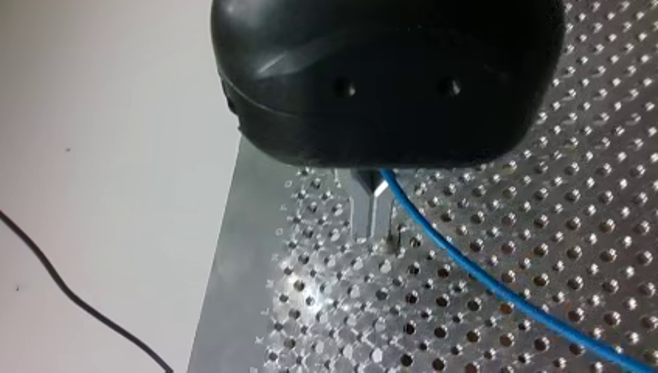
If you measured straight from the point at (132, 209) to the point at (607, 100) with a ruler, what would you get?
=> About 37.9 cm.
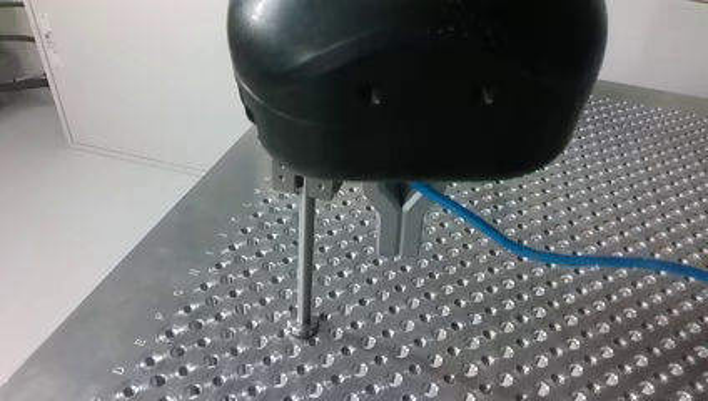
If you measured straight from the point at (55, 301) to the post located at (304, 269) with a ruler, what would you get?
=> About 113.7 cm.
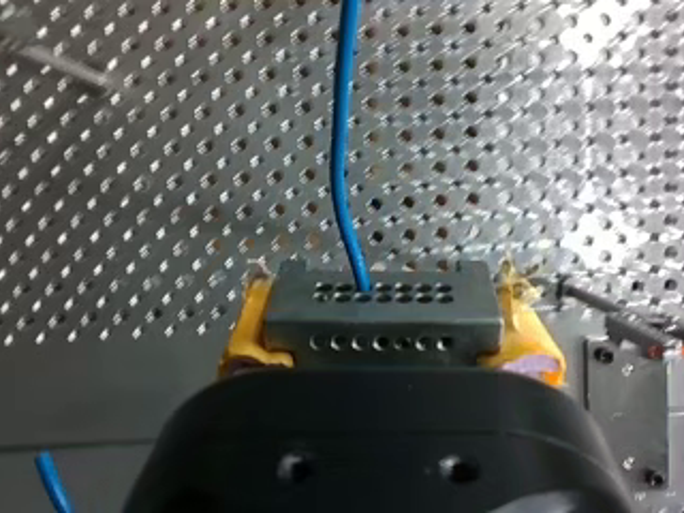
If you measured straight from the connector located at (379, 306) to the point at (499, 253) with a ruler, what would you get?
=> About 29.0 cm.
